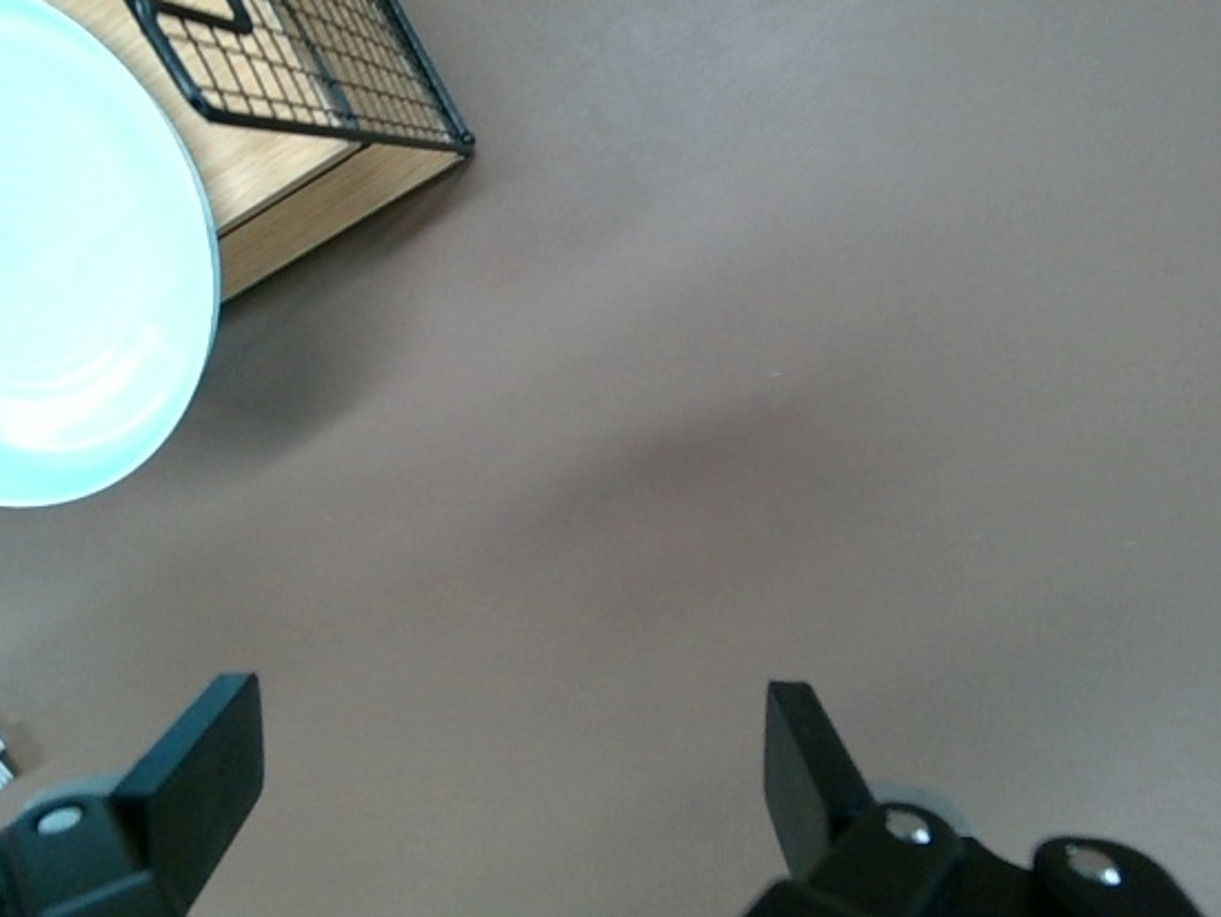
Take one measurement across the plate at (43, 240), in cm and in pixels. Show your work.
True size ≈ 17.3 cm
Edges: (41, 1), (41, 502)
Apparent size = 502 − 1 = 501 px
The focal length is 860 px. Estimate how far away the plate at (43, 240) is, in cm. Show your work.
Distance = focal length × true size ÷ apparent size = 860 × 17.3 ÷ 501 = 29.7 cm
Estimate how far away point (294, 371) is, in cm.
48.5
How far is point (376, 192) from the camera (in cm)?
42.6
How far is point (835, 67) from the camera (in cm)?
40.8
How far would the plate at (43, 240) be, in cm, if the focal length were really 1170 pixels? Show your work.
Distance = focal length × true size ÷ apparent size = 1170 × 17.3 ÷ 501 = 40.4 cm
